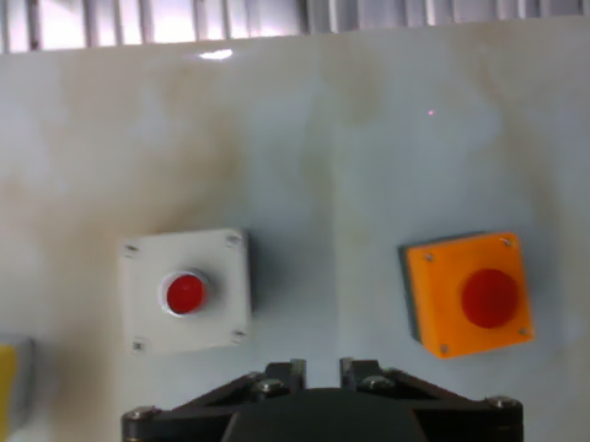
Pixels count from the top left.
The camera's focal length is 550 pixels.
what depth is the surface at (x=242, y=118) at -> Close to 0.430 m.
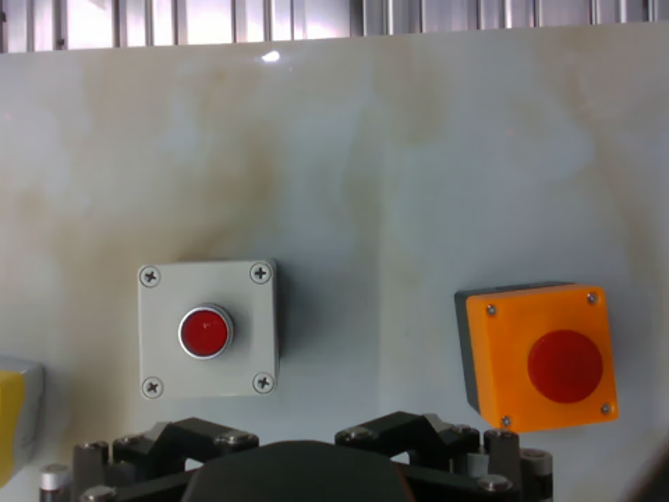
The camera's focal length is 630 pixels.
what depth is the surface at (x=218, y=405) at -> Close to 0.421 m.
